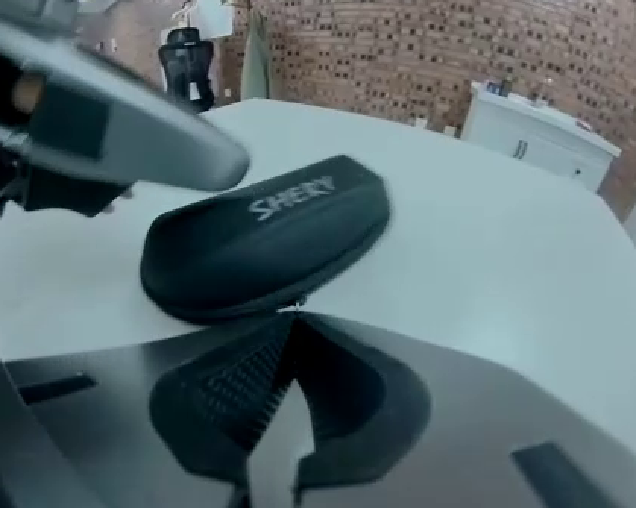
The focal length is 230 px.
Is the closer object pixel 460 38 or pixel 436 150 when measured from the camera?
pixel 436 150

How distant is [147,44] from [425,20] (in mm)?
4235

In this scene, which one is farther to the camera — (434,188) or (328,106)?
(328,106)

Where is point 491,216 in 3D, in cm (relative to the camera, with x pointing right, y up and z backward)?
(17.8, 3.1, -20.9)

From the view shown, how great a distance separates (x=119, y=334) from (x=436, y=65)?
6.669 ft

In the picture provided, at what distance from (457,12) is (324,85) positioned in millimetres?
1235

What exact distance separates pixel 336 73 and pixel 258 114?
1755mm

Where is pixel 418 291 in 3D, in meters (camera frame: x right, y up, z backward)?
(0.066, -0.026, -0.152)

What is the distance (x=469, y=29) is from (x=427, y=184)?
5.908ft

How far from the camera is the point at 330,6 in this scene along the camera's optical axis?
1192mm

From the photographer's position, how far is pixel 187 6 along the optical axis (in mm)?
1201

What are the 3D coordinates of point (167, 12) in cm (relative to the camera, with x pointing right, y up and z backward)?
(-206.0, 324.8, -167.7)

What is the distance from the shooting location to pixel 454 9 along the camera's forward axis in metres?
0.899

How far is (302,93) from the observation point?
6.086 feet

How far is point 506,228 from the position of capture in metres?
0.198

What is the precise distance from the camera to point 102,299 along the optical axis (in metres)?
0.128

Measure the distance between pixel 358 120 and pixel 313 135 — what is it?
0.414 ft

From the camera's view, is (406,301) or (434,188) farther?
(434,188)

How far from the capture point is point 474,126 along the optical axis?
110.3 centimetres

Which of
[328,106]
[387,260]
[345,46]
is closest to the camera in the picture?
[387,260]

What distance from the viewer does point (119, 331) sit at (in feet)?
0.383

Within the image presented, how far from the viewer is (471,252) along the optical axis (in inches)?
6.94

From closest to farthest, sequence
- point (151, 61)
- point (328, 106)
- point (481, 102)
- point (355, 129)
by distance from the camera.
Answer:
1. point (355, 129)
2. point (481, 102)
3. point (328, 106)
4. point (151, 61)
